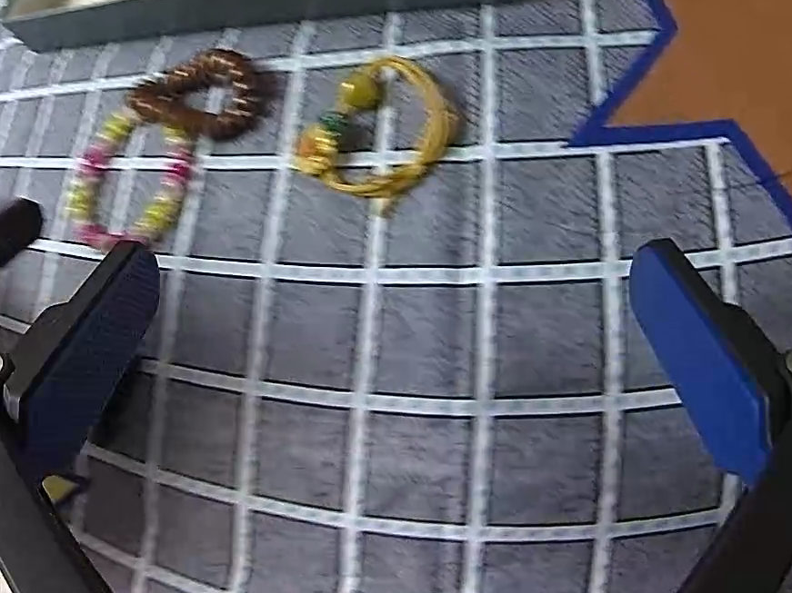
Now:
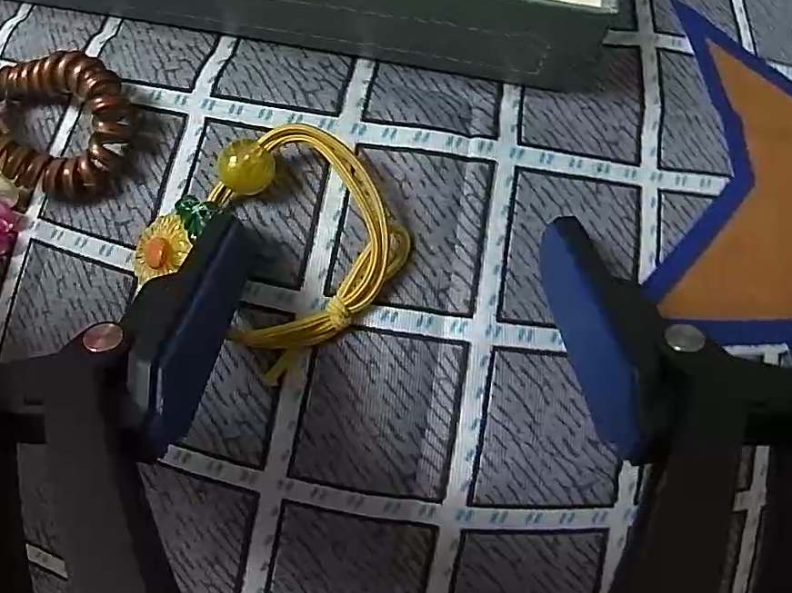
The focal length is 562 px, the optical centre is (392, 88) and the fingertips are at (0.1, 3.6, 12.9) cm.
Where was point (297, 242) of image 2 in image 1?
[370, 124]
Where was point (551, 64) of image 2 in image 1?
out of view
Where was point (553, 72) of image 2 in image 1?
out of view
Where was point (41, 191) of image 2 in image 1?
[206, 139]
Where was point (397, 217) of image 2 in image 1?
[448, 98]
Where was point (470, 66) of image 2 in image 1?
out of view
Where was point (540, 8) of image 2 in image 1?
out of view
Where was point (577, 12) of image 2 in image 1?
out of view
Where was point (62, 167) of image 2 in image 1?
[222, 119]
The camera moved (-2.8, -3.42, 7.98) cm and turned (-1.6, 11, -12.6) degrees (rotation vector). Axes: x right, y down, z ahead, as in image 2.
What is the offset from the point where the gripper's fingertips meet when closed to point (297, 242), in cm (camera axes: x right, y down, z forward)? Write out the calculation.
Match in image 1: (370, 124)
Lens distortion: small
Corrected for the turn = (370, 124) rotated by (1.6, -11, 12.6) degrees = (255, 91)
Disparity in y = 91 - 242 = -151 px
Pixels from centre = 91 - 88 = 3 px
Depth = (focal length × move down - pixels from centre × move ahead) / disparity = (562 × (-3.42) - 3 × 7.98) / (-151) = (-1922.04 - 23.94) / (-151) = -1945.98 / (-151) = 12.9 cm
Right of the camera ≈ -2.2 cm
Down from the camera ≈ 3.7 cm
Offset = (right, down, depth) - fingertips = (-2.2, 3.7, 12.9) - (0.1, 3.6, 12.9) = (-2.3, 0.1, 0.0) cm
Would closing now pinch that exact spot? maybe
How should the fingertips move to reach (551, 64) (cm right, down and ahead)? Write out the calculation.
Match in image 1: out of view, so can't triangulate
Depth by eye ≈ 13.3 cm
Right of the camera = (x - centre x) × depth / focal length = (551 - 392) × 13.3 / 562 = 3.8 cm
Down from the camera = (y - centre y) × depth / focal length = (64 - 88) × 13.3 / 562 = -0.6 cm
Offset = (right, down, depth) - fingertips = (3.8, -0.6, 13.3) - (0.1, 3.6, 12.9) = (3.7, -4.2, 0.4) cm
Would closing now pinch that exact spot? no
